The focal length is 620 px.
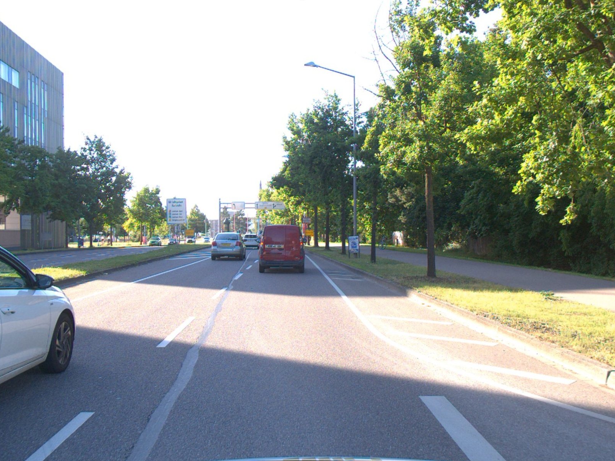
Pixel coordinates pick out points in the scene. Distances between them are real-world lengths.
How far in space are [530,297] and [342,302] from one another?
14.0 ft

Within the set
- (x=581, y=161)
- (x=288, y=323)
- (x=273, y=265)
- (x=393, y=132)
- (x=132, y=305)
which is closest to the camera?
(x=581, y=161)

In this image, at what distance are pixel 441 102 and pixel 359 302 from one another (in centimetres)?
562

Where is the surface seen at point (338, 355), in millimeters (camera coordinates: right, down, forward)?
(391, 1517, 7927)

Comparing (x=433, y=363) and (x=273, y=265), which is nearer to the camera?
(x=433, y=363)

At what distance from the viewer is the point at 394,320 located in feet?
36.0

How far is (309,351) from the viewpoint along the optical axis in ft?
26.6

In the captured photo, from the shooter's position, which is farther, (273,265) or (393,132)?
(273,265)

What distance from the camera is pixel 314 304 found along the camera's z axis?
1343 centimetres

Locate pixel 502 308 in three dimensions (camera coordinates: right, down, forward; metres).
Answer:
(3.62, 1.38, 11.55)

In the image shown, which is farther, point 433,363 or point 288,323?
point 288,323

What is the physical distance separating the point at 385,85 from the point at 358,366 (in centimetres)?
1322

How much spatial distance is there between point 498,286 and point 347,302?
191 inches

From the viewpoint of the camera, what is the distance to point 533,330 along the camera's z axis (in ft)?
29.6

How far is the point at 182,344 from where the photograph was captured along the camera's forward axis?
27.8 feet

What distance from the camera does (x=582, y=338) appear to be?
8406 millimetres

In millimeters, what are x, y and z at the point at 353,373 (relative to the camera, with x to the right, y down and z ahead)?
(510, 1516, 6913)

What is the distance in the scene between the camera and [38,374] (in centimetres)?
585

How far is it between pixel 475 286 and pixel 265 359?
34.4ft

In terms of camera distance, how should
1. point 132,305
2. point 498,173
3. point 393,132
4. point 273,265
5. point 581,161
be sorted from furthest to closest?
point 498,173
point 273,265
point 393,132
point 132,305
point 581,161

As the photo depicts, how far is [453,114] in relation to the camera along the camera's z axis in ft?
56.7

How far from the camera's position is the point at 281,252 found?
2280 cm

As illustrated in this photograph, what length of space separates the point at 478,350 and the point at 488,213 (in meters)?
21.4
